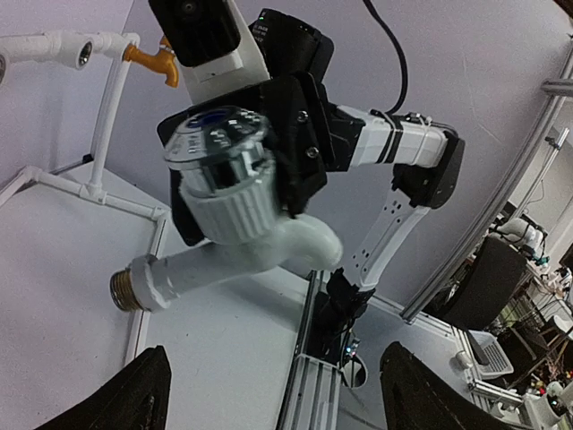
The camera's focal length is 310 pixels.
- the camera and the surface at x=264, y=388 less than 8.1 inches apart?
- no
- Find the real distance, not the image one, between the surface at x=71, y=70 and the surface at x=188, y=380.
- 28.5 inches
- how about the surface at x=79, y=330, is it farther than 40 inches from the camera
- no
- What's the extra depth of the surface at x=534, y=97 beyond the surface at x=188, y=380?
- 4.3 inches
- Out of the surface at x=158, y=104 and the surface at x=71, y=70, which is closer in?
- the surface at x=71, y=70
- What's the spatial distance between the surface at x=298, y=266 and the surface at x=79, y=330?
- 21.6 inches
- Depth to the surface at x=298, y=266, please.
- 31.0 inches
